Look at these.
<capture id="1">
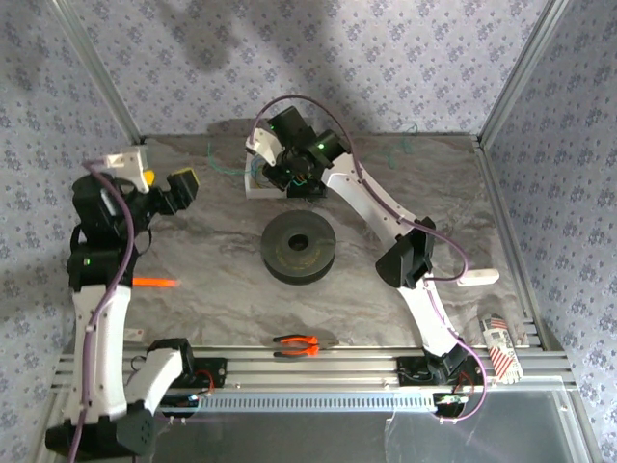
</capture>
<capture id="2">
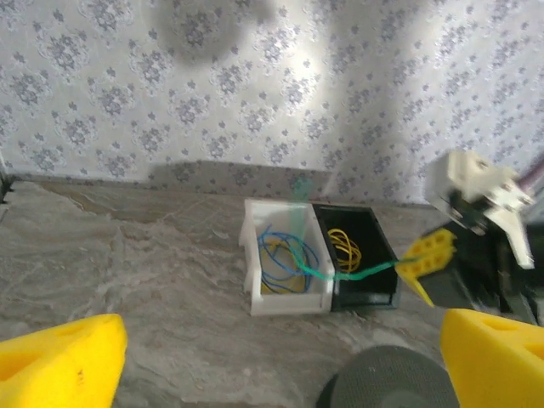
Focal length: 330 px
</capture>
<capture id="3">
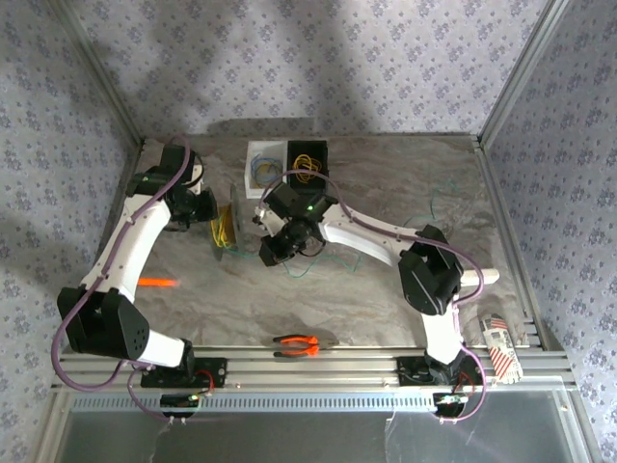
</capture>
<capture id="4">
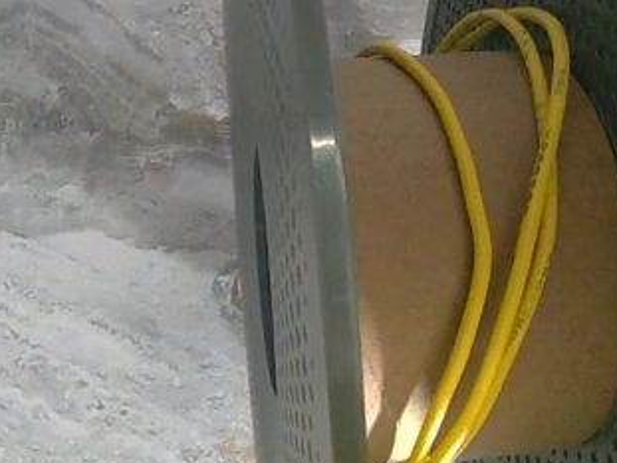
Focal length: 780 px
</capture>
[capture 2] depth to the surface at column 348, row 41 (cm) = 52.0
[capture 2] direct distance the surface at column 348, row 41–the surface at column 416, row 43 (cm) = 12.0
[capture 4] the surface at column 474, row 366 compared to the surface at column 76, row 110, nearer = surface at column 474, row 366
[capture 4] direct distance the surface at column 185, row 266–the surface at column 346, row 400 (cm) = 20.4
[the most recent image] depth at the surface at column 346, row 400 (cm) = 7.0
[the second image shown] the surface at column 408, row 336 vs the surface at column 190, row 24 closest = surface at column 190, row 24
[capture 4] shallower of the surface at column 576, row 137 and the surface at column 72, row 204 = surface at column 576, row 137
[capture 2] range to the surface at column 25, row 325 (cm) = 40.9
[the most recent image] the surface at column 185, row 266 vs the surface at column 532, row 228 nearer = surface at column 532, row 228
